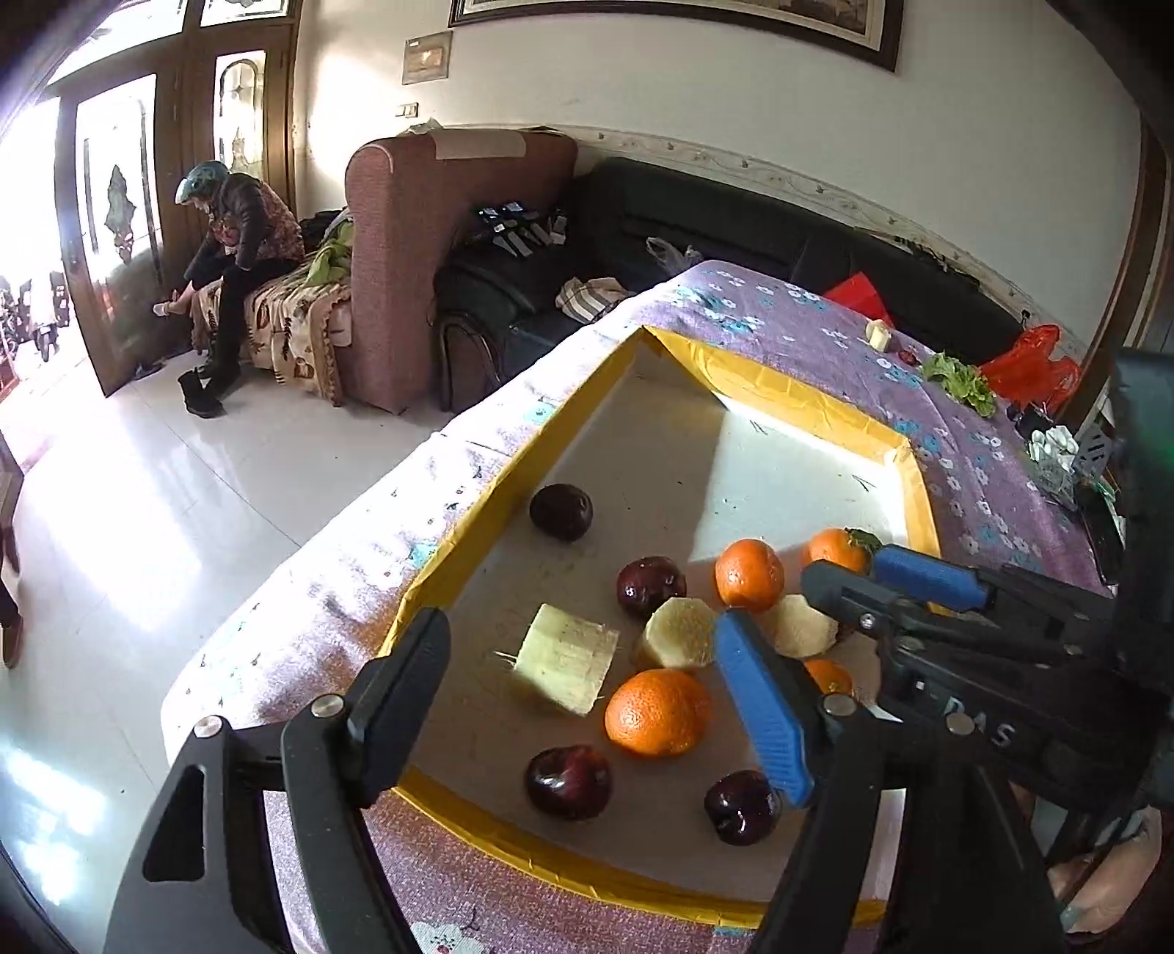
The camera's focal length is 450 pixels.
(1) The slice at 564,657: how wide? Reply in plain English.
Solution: The slice at 564,657: about 3.0 cm.
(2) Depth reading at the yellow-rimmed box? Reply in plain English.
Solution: I'd say 28.3 cm.
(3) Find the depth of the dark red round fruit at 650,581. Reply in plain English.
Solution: I'd estimate 18.1 cm.
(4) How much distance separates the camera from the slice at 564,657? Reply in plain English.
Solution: I'd say 14.4 cm.
